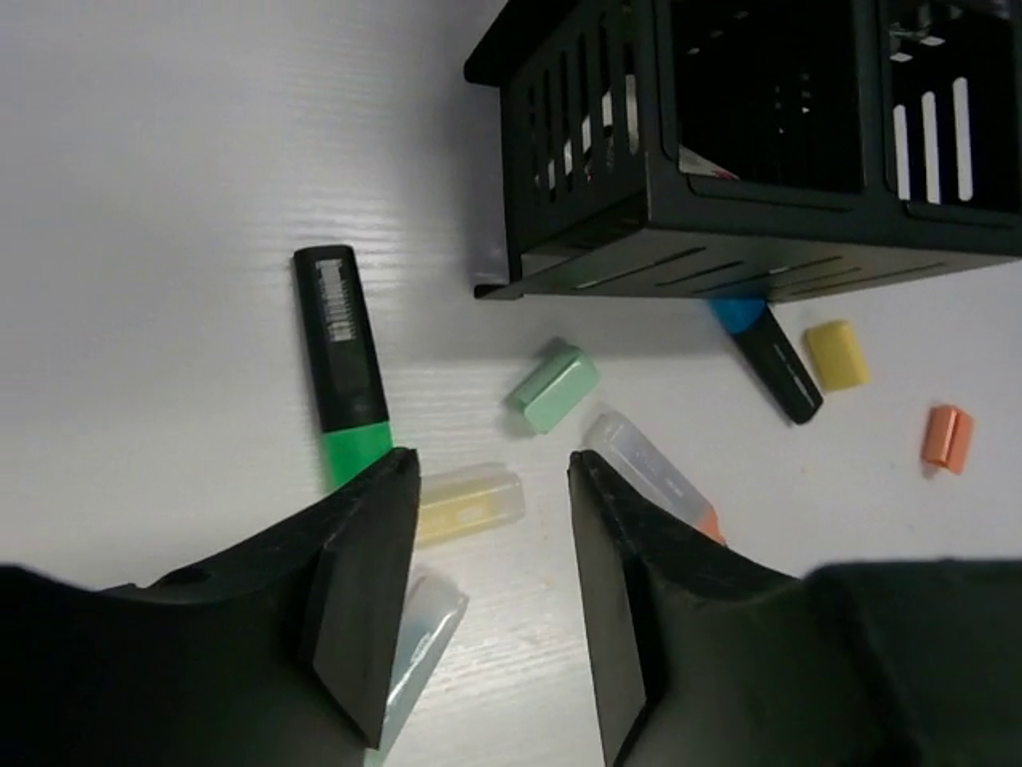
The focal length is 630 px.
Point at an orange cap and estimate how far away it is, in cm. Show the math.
Position in the image: (949, 435)
Opposite edges: (940, 468), (956, 407)
Size in the image = √((956 − 940)² + (468 − 407)²) = 63 px
Actual size ≈ 4.1 cm
Depth = focal length × actual size ÷ size in the image = 630 × 4.1 ÷ 63 = 41.0 cm
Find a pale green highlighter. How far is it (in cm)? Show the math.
Position in the image: (548, 395)
Opposite edges: (524, 417), (587, 358)
Size in the image = √((587 − 524)² + (417 − 358)²) = 86 px
Actual size ≈ 4.0 cm
Depth = focal length × actual size ÷ size in the image = 630 × 4.0 ÷ 86 = 29.3 cm
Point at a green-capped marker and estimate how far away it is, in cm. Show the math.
Position in the image: (336, 318)
Opposite edges: (310, 369), (376, 358)
Size in the image = √((376 − 310)² + (369 − 358)²) = 67 px
Actual size ≈ 2.6 cm
Depth = focal length × actual size ÷ size in the image = 630 × 2.6 ÷ 67 = 24.4 cm
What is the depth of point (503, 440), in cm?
28.3
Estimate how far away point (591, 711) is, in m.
0.301
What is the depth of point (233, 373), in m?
0.236
